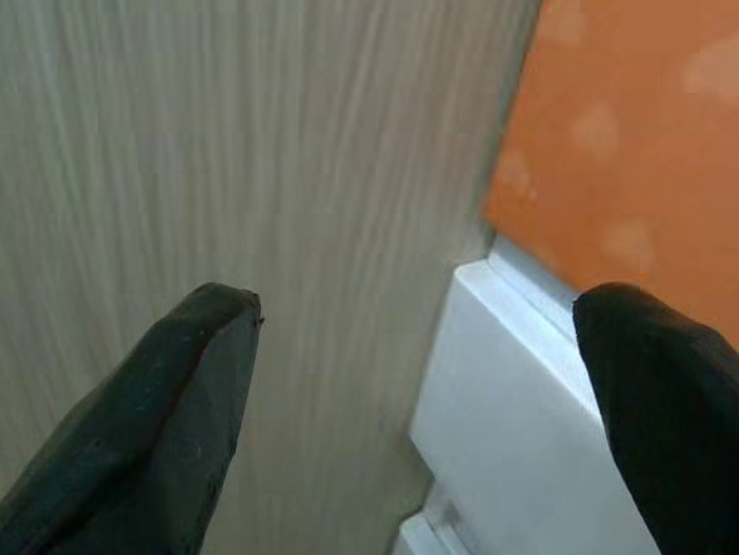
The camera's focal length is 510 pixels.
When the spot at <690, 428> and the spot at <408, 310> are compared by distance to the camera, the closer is the spot at <690, 428>.
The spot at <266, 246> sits 0.181 m from the camera.
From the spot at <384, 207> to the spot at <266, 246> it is 0.048 m.
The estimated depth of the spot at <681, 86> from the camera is 0.152 m.
